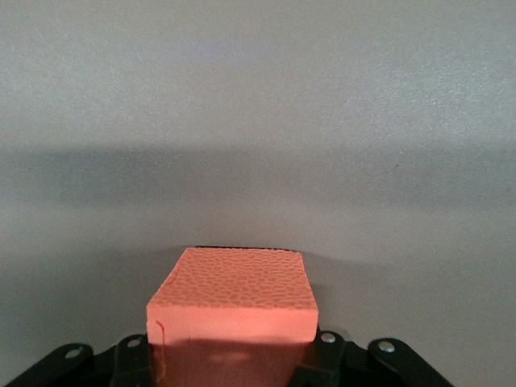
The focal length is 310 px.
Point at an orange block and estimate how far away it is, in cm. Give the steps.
Pixel: (231, 316)
Edges: (147, 317), (317, 317)
Size in pixels = 317 - 147 = 170 px
Real size ≈ 5.7 cm
Distance from the camera = focal length × real size / size in pixels = 310 × 5.7 / 170 = 10.4 cm
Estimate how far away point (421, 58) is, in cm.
14.1
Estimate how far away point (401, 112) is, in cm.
14.6
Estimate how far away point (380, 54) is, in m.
0.142
